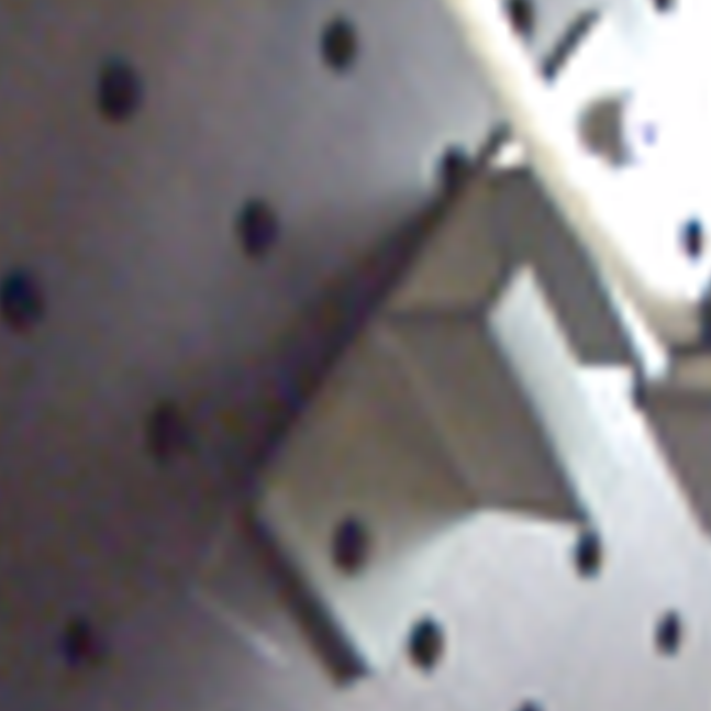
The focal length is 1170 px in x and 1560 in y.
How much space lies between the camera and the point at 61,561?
149 millimetres

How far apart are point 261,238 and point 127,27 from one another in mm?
34

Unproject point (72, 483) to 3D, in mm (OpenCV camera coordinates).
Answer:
(-37, 12, 150)

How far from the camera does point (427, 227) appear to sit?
17.9cm

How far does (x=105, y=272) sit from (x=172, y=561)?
31mm

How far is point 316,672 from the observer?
170 millimetres

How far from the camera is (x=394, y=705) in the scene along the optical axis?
0.177 meters

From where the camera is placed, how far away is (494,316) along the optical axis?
0.491 ft

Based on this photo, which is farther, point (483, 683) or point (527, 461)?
point (483, 683)

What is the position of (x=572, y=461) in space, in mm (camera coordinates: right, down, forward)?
(29, 11, 157)

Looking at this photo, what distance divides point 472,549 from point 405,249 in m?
0.037

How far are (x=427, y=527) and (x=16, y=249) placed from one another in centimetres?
6.9

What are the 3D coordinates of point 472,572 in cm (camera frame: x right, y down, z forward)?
(1.8, 2.6, 18.4)

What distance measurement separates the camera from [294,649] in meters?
0.168

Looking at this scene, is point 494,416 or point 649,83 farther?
point 649,83

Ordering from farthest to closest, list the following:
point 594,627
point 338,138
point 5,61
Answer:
point 594,627 > point 338,138 > point 5,61

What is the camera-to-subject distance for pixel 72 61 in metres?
0.149

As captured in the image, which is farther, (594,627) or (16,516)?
(594,627)

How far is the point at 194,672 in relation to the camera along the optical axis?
0.522ft

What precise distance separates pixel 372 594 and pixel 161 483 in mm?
34

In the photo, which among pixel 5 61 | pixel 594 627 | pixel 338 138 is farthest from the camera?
pixel 594 627

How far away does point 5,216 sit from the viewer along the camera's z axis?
14.5 centimetres
